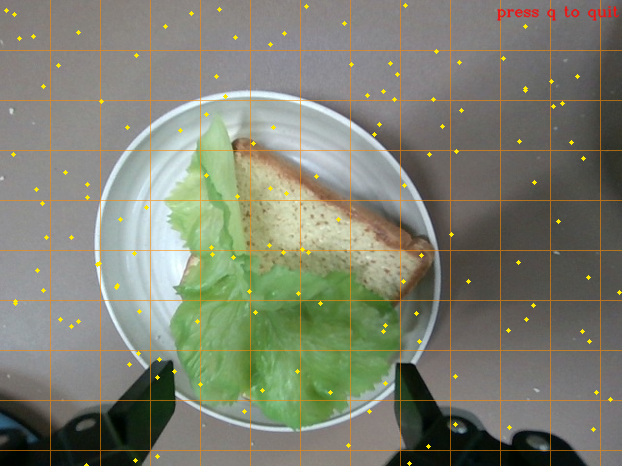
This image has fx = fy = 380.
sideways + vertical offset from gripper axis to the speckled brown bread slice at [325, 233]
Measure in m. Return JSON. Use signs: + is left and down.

{"left_m": -0.017, "down_m": -0.057}

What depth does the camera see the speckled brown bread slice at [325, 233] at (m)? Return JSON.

{"estimate_m": 0.190}

